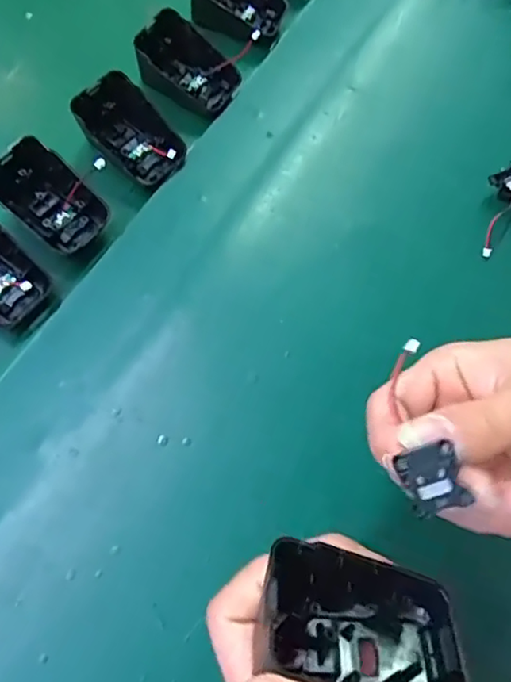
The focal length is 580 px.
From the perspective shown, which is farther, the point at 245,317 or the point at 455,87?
the point at 455,87

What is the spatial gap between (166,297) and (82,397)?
72mm

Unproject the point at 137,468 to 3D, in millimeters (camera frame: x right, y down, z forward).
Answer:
(-61, 65, 306)

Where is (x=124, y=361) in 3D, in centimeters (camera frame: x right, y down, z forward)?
(-7.3, 1.1, 32.7)

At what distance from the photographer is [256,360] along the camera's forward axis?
33.1cm

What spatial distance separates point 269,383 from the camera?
32.7 cm

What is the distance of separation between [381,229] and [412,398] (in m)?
0.16

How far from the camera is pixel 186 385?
0.32 metres

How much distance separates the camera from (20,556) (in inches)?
11.44

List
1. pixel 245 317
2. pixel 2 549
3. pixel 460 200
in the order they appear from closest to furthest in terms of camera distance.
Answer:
pixel 2 549 < pixel 245 317 < pixel 460 200

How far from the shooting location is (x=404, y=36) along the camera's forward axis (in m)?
0.43

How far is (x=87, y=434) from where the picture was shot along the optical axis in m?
0.31

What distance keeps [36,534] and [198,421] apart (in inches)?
3.77

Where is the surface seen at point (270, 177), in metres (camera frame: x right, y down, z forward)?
(0.010, -0.107, 0.370)

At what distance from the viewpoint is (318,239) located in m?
0.36

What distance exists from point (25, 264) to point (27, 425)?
9.5 cm

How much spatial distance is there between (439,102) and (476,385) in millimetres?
255

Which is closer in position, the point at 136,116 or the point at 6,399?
the point at 6,399

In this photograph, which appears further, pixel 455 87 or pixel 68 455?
pixel 455 87

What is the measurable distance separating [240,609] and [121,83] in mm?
305

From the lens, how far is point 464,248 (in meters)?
0.36

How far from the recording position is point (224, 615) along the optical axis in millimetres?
217

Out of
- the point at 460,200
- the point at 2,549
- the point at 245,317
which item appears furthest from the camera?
the point at 460,200
